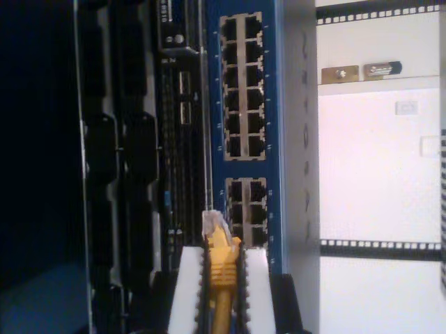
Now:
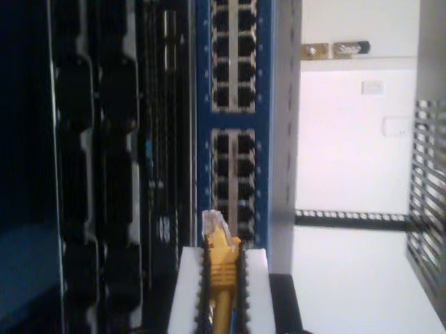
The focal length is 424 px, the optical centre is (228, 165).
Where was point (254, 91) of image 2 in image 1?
[263, 141]
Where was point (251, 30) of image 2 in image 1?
[259, 85]
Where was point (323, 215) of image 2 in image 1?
[356, 245]
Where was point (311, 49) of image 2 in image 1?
[341, 71]
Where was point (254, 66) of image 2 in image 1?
[262, 118]
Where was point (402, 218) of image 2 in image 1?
[438, 246]
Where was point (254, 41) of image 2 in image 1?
[262, 95]
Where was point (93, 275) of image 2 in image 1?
[119, 317]
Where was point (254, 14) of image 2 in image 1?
[261, 70]
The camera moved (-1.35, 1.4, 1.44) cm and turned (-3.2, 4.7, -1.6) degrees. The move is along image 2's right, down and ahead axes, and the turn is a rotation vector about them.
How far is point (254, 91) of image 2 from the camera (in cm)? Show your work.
Same point in image 1: (263, 141)
Lens distortion: small
Corrected for the turn = (263, 141) rotated by (3.2, -4.7, 1.6) degrees = (229, 118)
Shift in y = 118 - 91 = 27 px
Pixels from centre = 118 - 165 = -47 px
Depth = (focal length × move down - pixels from centre × move ahead) / shift = (424 × 1.4 - (-47) × 1.44) / 27 = (593.6 - (-67.68)) / 27 = 661.28 / 27 = 24.5 cm
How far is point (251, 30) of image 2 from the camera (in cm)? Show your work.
Same point in image 1: (259, 85)
Lens distortion: small
Corrected for the turn = (259, 85) rotated by (3.2, -4.7, 1.6) degrees = (227, 61)
Shift in y = 61 - 30 = 31 px
Pixels from centre = 61 - 165 = -104 px
Depth = (focal length × move down - pixels from centre × move ahead) / shift = (424 × 1.4 - (-104) × 1.44) / 31 = (593.6 - (-149.76)) / 31 = 743.36 / 31 = 24.0 cm
